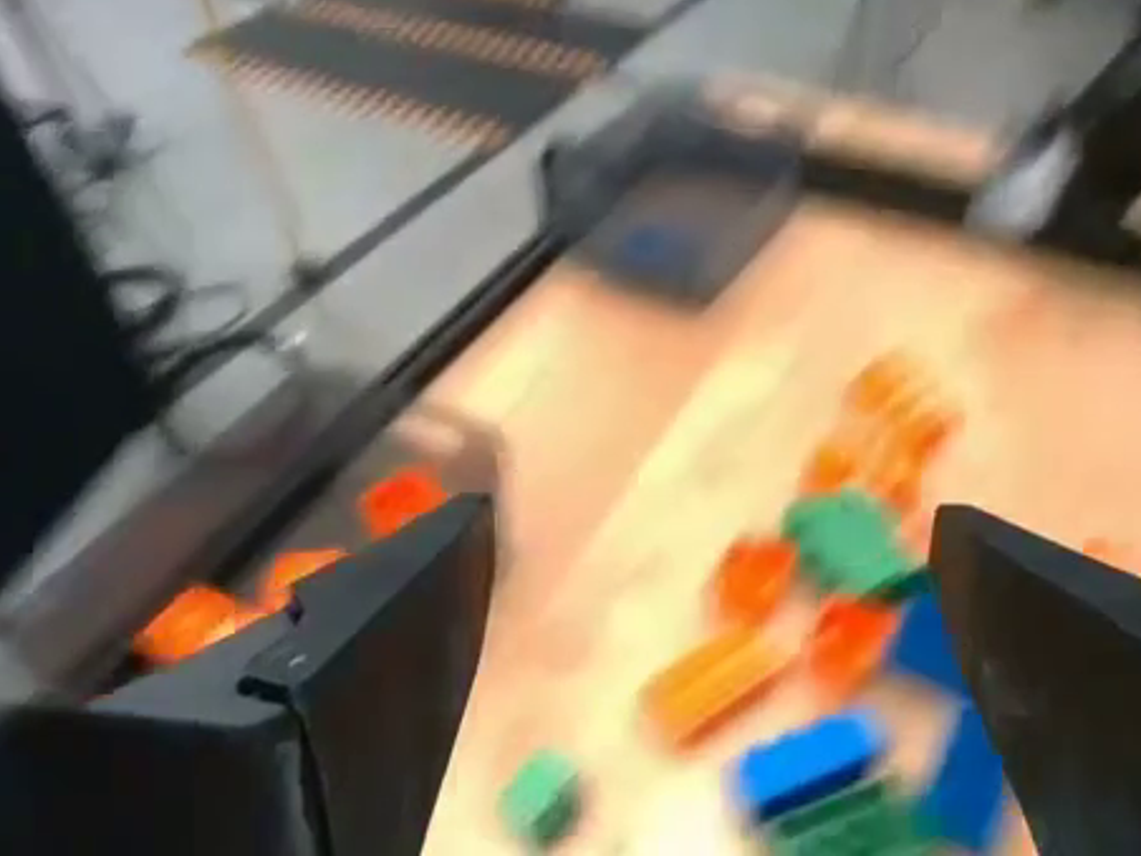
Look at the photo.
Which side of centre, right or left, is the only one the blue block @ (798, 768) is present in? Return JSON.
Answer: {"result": "right"}
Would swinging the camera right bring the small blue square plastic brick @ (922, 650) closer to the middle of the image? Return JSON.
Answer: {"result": "yes"}
